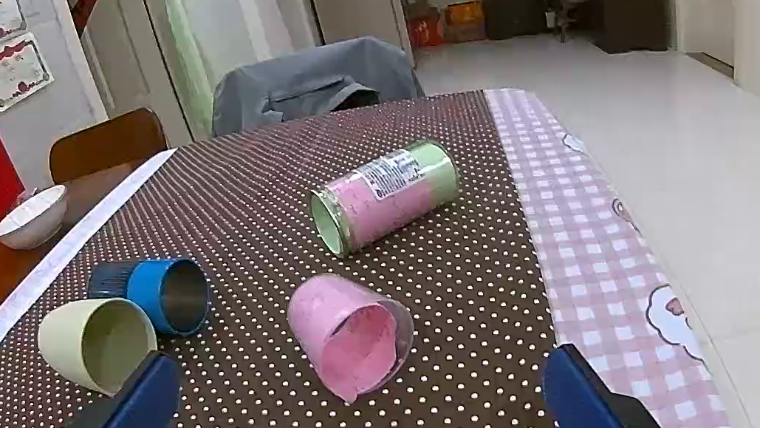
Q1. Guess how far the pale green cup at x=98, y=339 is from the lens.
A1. I'd say 34.1 cm.

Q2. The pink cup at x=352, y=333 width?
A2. Around 6.3 cm across.

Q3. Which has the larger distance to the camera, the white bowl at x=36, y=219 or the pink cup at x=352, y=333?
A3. The white bowl, I'd say.

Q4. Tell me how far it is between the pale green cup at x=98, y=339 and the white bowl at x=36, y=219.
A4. They're about 44.2 cm apart.

